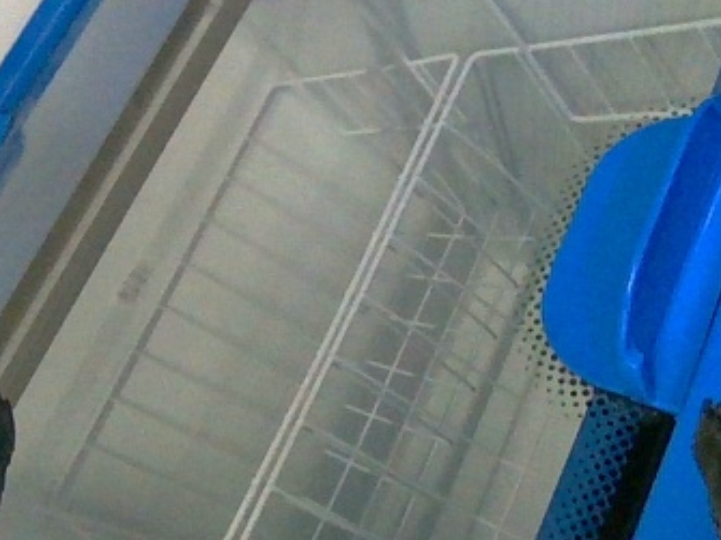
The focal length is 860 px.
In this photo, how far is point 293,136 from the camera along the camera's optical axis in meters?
0.723

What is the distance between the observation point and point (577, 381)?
0.223 metres

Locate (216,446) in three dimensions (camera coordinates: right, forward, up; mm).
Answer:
(-119, 703, -145)

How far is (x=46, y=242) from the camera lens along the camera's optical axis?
0.381m

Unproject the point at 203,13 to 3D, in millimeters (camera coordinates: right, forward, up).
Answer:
(-75, 400, 122)

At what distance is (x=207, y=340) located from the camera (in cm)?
69.2

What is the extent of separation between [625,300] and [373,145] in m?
0.546

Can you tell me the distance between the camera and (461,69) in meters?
0.561

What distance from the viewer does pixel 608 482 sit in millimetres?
202

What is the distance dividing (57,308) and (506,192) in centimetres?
38.0

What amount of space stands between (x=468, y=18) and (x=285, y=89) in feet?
0.732

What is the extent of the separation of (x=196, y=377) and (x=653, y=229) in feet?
1.767

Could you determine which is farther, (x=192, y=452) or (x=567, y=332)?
(x=192, y=452)

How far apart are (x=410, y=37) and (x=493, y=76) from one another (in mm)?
62

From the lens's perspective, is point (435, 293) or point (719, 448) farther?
point (435, 293)

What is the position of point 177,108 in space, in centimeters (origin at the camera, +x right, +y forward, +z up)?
(-8.5, 39.2, 7.5)

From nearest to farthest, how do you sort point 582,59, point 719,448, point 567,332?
point 719,448 → point 567,332 → point 582,59

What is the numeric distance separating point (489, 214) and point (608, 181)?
1.384 ft

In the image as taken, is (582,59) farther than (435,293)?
No

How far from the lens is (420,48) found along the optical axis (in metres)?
0.576

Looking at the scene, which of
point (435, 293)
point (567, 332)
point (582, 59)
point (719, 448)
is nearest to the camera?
point (719, 448)

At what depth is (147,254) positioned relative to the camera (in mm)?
654

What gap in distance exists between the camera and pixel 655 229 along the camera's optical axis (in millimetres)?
195
